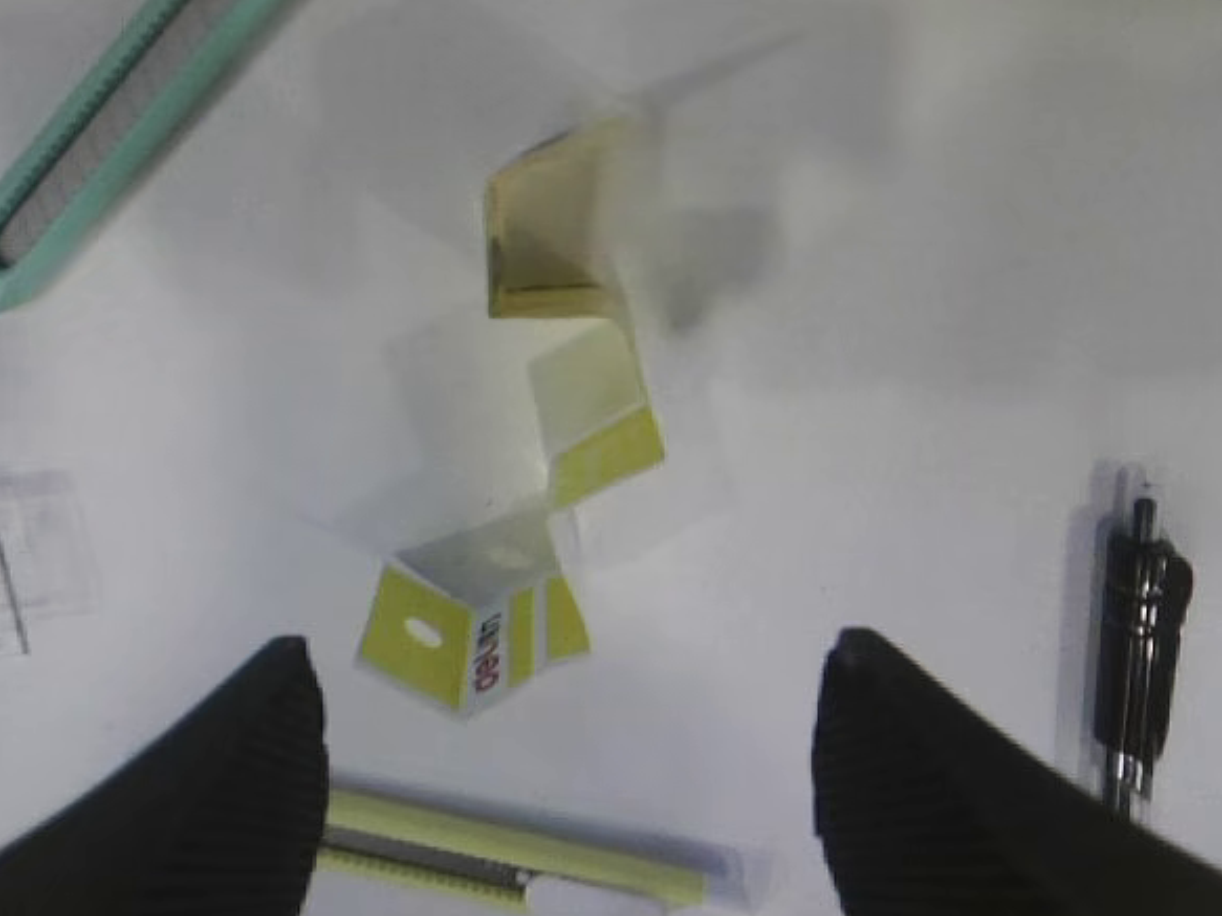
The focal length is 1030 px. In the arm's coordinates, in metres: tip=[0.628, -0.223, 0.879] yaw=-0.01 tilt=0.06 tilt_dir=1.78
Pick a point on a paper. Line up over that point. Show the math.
Paper: pixel (550, 424)
Going straight down, the gripper lands at: (560, 486)
Offset right in the image ≈ -0.002 m
Offset up in the image ≈ 0.001 m
Image right, in the arm's axes = (cos(yaw), sin(yaw)) = (cos(-0.01), sin(-0.01)) = (1.000, -0.010)
Image up, in the arm's axes = (-sin(yaw), cos(yaw)) = (0.010, 1.000)
Move = offset right × image right + offset up × image up = -0.002 × (1.000, -0.010) + 0.001 × (0.010, 1.000) = (-0.002, 0.001) m
Target = tip + move = (0.628, -0.223) + (-0.002, 0.001) = (0.626, -0.222) m
Distance to move = √((-0.002)² + 0.001²) = 0.002 m
Lined up before the move (within 0.02 m)? 0.002 < 0.02, so yes
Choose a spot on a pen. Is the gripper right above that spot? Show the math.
Pen: pixel (1135, 636)
Going straight down, the gripper lands at: (560, 486)
Offset right in the image ≈ 0.111 m
Offset up in the image ≈ -0.038 m
Image right, in the arm's axes = (cos(yaw), sin(yaw)) = (cos(-0.01), sin(-0.01)) = (1.000, -0.010)
Image up, in the arm's axes = (-sin(yaw), cos(yaw)) = (0.010, 1.000)
Move = offset right × image right + offset up × image up = 0.111 × (1.000, -0.010) + (-0.038) × (0.010, 1.000) = (0.111, -0.039) m
Target = tip + move = (0.628, -0.223) + (0.111, -0.039) = (0.739, -0.262) m
Distance to move = √(0.111² + (-0.039)²) = 0.118 m
Lined up (within 0.02 m)? 0.118 ≥ 0.02, so no
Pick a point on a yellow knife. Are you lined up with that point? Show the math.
Yellow knife: pixel (529, 866)
Going straight down, the gripper lands at: (560, 486)
Offset right in the image ≈ -0.006 m
Offset up in the image ≈ -0.089 m
Image right, in the arm's axes = (cos(yaw), sin(yaw)) = (cos(-0.01), sin(-0.01)) = (1.000, -0.010)
Image up, in the arm's axes = (-sin(yaw), cos(yaw)) = (0.010, 1.000)
Move = offset right × image right + offset up × image up = -0.006 × (1.000, -0.010) + (-0.089) × (0.010, 1.000) = (-0.007, -0.089) m
Target = tip + move = (0.628, -0.223) + (-0.007, -0.089) = (0.621, -0.312) m
Distance to move = √((-0.007)² + (-0.089)²) = 0.089 m
Lined up (within 0.02 m)? 0.089 ≥ 0.02, so no
